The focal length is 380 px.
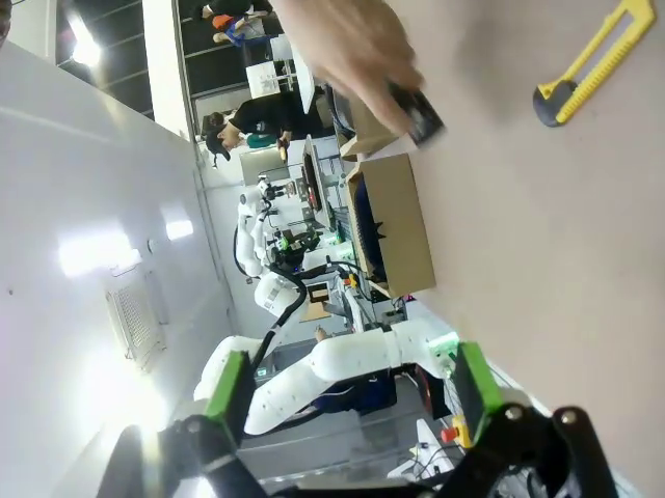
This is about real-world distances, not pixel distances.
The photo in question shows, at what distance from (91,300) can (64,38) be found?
13.384ft

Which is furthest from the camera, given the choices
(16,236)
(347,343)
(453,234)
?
(16,236)

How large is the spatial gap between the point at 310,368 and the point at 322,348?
0.08 meters

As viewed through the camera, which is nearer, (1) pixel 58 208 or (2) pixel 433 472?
(2) pixel 433 472

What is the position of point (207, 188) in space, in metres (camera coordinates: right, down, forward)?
(-2.135, -1.158, 6.036)

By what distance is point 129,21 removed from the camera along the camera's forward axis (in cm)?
445.3

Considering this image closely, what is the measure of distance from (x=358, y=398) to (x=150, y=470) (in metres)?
3.01

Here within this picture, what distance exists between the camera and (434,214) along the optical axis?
1.864ft

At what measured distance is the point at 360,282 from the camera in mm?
2621

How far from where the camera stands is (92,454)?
69.09 inches

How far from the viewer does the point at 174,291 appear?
13.197 feet

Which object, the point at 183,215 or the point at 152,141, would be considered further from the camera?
the point at 183,215

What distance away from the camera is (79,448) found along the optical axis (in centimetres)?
165.4

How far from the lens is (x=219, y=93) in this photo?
5.61m

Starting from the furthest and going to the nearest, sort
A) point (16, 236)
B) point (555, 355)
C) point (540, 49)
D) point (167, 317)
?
point (167, 317), point (16, 236), point (555, 355), point (540, 49)

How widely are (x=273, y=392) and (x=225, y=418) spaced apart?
85.4cm

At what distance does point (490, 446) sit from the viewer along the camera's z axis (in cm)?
8.5

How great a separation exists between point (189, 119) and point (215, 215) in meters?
1.68

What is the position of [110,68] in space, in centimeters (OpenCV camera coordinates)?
(-348.5, -294.2, 460.4)

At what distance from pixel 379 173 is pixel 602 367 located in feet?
1.49

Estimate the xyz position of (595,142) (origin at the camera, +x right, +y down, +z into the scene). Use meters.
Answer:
(0.189, -0.082, 0.213)

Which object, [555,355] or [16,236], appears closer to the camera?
[555,355]

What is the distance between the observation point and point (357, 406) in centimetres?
287.6
